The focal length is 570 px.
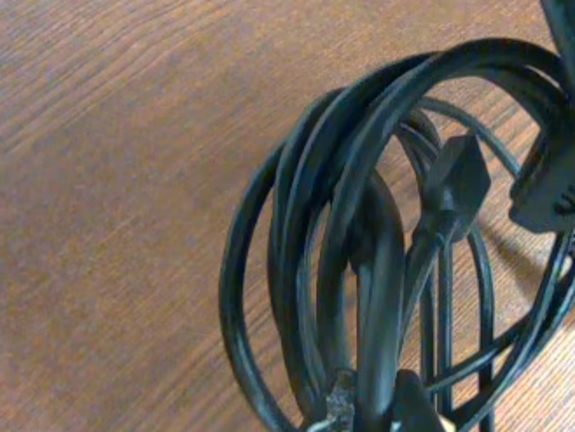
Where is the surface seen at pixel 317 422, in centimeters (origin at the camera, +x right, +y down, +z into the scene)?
(0.4, 2.6, 7.4)

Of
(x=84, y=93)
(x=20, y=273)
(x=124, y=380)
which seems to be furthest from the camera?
(x=84, y=93)

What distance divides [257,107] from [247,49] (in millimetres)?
36

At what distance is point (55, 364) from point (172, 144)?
11.3 centimetres

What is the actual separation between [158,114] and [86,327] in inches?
4.28

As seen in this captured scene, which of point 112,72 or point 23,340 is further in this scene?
point 112,72

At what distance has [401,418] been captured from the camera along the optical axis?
0.07 meters

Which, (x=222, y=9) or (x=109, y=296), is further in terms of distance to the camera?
(x=222, y=9)

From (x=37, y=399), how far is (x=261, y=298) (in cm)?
10.1

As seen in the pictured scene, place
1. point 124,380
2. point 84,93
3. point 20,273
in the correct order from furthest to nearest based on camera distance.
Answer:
point 84,93 > point 20,273 > point 124,380

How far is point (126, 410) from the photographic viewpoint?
0.842 feet

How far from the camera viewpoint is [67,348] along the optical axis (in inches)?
10.53

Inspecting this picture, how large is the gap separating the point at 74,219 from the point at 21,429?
0.09 meters

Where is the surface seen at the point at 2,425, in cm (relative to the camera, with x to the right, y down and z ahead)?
(-11.6, 8.7, 25.9)

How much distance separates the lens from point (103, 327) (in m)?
0.27

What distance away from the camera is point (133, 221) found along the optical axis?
28.5 cm

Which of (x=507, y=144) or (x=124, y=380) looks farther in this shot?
(x=507, y=144)

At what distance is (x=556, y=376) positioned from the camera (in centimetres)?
24.3

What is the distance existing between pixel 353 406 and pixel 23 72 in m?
0.30

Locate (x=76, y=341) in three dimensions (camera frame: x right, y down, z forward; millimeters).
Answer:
(-90, 55, 268)

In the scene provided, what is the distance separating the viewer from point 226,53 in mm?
313

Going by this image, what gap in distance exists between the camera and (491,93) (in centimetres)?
29.2

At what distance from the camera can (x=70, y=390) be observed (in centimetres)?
26.1
